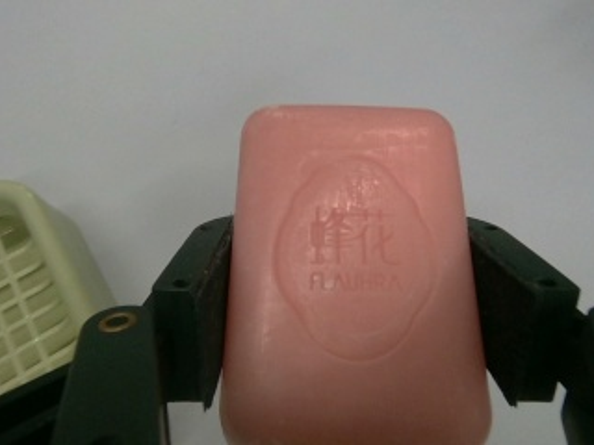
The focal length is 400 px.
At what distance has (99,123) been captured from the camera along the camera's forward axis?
0.214m

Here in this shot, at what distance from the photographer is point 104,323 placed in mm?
63

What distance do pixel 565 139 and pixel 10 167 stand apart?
287 mm

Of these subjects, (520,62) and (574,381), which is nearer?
(574,381)

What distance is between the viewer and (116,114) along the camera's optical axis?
21.7 centimetres

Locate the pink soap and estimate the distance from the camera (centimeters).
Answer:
(355, 279), 7.2 centimeters

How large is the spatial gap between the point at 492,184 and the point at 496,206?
1.3cm

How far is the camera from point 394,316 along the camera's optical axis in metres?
0.071

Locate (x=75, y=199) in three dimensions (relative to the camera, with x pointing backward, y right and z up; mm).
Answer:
(-195, -107, 11)

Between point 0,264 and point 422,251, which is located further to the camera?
point 0,264

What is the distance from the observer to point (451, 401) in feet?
0.226

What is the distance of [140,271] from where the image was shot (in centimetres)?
18.0

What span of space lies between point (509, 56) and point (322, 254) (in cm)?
22.9

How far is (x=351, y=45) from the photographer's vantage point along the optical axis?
24.0 cm

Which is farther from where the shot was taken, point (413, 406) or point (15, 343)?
point (15, 343)

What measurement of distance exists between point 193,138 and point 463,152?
140 millimetres

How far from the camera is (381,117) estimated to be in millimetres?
83

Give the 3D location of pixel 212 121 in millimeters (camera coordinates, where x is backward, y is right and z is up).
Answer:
(-215, -45, 54)
